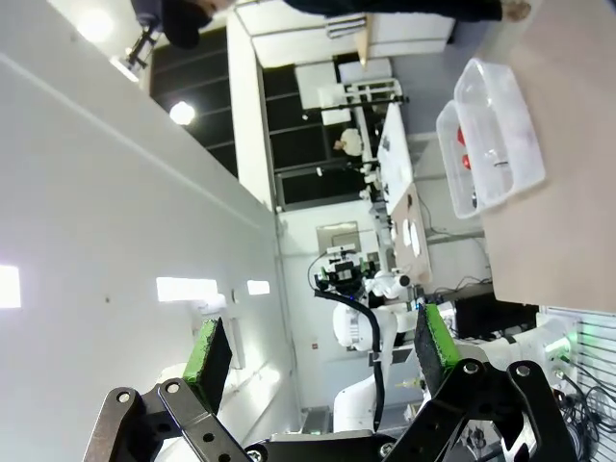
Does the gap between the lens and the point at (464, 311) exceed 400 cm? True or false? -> False
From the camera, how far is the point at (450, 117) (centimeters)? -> 116 cm
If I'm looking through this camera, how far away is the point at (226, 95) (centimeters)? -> 489 cm
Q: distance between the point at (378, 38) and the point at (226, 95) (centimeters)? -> 283 cm
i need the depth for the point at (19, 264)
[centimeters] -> 120 cm
